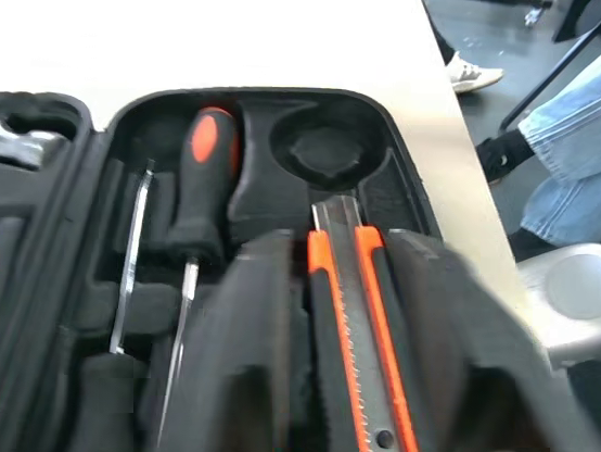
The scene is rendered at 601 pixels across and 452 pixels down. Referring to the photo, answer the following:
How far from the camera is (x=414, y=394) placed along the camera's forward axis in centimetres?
9.4

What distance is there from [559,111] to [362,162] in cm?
82.4

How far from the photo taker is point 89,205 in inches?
6.93

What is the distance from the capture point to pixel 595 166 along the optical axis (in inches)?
32.85

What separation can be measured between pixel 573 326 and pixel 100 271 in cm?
34.0

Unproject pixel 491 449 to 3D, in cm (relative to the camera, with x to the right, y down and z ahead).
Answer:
(2.9, 3.3, 6.3)

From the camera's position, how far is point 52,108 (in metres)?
0.216

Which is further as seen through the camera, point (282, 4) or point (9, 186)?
point (282, 4)

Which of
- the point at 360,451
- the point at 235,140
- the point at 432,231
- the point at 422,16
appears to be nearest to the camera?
the point at 360,451

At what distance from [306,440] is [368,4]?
33.6cm

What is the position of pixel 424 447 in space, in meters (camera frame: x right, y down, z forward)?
(0.025, 0.045, 0.086)

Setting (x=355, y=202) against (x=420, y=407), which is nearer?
(x=420, y=407)

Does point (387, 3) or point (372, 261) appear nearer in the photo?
point (372, 261)

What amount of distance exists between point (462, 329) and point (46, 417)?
12.9 cm

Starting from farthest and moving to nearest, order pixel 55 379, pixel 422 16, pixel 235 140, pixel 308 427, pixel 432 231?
pixel 422 16
pixel 235 140
pixel 432 231
pixel 55 379
pixel 308 427

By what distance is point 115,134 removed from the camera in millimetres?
204

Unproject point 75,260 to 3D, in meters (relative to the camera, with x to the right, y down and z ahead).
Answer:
(-0.085, 0.013, 0.162)

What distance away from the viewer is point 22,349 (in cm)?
13.9

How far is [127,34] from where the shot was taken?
30.8 centimetres

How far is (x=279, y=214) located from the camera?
181 mm

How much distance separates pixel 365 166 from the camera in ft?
0.674

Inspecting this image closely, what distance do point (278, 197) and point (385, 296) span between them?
0.267ft

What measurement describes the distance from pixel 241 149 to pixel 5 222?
0.341 ft
